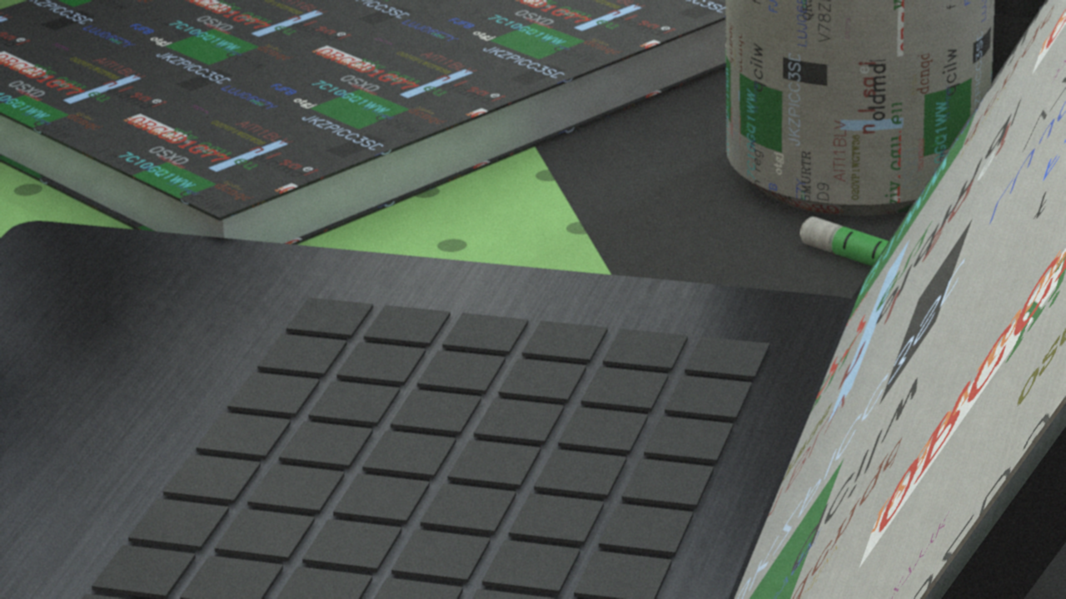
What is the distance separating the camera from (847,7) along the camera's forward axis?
2.472ft

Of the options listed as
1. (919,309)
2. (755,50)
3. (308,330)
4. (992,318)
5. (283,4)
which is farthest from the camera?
(283,4)

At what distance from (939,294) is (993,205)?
18mm

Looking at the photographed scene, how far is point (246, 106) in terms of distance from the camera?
821 mm

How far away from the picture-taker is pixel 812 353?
693mm

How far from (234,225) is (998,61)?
0.209 meters

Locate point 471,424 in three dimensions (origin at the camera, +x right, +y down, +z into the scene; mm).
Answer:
(-13, 27, 669)

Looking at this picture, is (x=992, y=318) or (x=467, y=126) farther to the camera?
(x=467, y=126)

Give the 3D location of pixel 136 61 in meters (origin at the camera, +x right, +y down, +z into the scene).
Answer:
(-0.110, -0.066, 0.852)

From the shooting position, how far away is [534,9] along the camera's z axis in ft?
2.873

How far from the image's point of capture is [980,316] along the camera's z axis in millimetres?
474

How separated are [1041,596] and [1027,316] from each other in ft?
0.684

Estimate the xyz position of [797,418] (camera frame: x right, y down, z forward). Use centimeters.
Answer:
(5.8, 2.6, 66.6)

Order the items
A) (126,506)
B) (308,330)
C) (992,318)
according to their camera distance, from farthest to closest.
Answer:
(308,330) → (126,506) → (992,318)

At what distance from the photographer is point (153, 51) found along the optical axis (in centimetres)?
85.8

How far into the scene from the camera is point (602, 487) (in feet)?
2.104

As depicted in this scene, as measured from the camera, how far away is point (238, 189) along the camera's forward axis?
77.3cm

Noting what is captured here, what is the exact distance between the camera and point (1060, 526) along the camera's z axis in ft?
1.174

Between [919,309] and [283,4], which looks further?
[283,4]

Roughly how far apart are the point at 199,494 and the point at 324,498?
2.7 centimetres

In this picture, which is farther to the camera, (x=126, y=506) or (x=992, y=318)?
(x=126, y=506)

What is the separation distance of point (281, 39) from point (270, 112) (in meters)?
0.052

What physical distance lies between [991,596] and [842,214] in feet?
1.395
